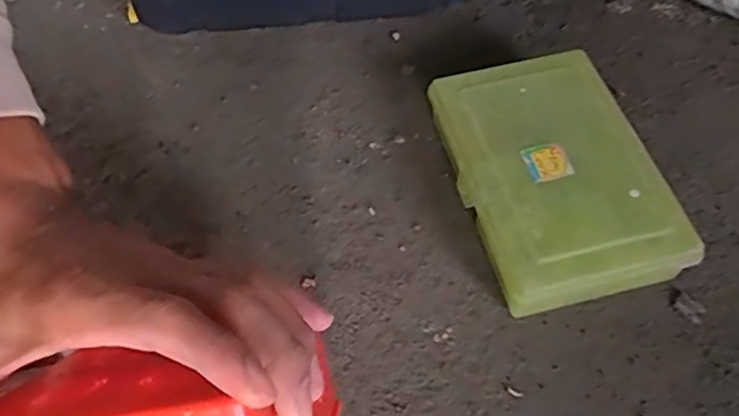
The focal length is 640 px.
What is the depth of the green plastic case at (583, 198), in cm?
40.3
